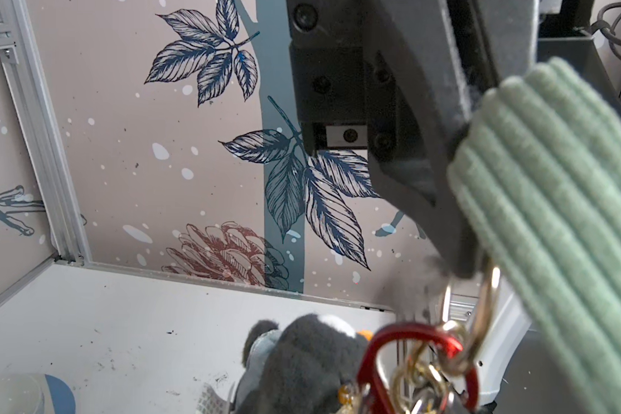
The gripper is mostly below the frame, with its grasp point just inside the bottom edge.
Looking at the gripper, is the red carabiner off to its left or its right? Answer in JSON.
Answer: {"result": "right"}
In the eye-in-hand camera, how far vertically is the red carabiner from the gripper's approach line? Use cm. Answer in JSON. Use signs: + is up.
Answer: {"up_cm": 2.0}
